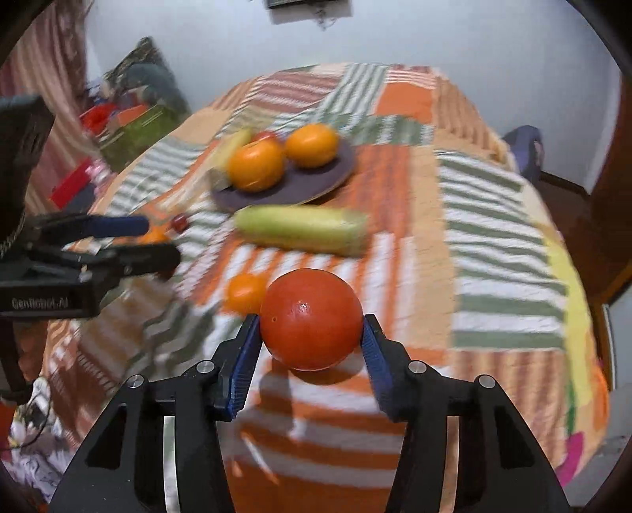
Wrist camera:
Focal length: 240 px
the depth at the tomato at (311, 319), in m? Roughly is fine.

Around 0.10 m.

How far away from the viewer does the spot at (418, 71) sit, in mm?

437 mm.

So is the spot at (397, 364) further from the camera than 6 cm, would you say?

Yes.

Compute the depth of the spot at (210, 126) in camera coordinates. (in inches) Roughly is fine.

Around 17 in.

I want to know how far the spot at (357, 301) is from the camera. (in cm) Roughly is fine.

Roughly 11 cm.

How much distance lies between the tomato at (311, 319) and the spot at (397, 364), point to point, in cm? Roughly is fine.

Looks like 4 cm.

